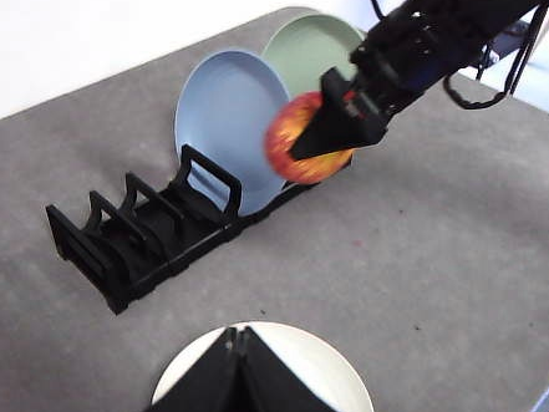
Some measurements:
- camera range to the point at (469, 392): 0.561 m
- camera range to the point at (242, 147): 0.699 m
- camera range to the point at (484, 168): 0.829 m
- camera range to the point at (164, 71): 0.974 m
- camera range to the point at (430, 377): 0.571 m
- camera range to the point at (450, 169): 0.821 m
